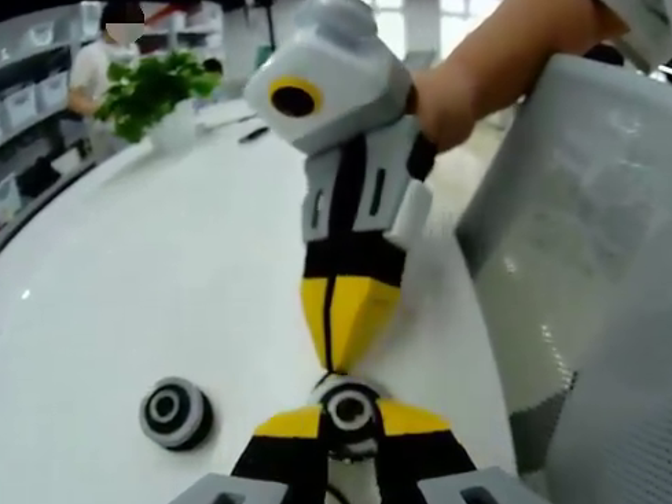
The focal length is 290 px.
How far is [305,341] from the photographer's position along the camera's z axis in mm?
172

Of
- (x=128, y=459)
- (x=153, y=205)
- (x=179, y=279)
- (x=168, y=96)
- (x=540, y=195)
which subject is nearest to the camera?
(x=128, y=459)

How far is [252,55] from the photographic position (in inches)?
139.76

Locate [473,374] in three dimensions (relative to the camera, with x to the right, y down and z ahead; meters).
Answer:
(0.077, 0.068, 0.140)

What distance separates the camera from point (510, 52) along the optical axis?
6.37 inches

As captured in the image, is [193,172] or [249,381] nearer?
[249,381]

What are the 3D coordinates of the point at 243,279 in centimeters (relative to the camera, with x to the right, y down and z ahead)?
(-7.3, 2.1, 22.3)

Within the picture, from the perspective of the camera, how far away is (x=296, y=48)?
0.110 metres

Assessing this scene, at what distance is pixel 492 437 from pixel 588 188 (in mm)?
163

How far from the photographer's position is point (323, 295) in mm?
145

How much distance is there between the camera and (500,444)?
105mm

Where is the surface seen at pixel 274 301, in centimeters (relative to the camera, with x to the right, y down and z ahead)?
(-4.4, 3.5, 20.2)

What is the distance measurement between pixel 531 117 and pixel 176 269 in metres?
0.333

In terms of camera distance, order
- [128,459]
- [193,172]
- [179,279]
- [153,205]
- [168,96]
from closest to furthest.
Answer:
[128,459], [179,279], [153,205], [193,172], [168,96]

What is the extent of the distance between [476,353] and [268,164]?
395 millimetres

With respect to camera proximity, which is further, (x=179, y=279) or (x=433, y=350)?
(x=179, y=279)

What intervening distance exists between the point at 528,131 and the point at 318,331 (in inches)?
8.45

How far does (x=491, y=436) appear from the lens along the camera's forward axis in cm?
11.0

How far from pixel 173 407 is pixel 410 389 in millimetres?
127

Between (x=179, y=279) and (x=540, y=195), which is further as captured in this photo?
(x=179, y=279)

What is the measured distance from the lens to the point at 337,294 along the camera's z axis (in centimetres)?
13.7

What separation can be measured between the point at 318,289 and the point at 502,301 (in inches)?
5.92

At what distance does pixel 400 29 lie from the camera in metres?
3.539
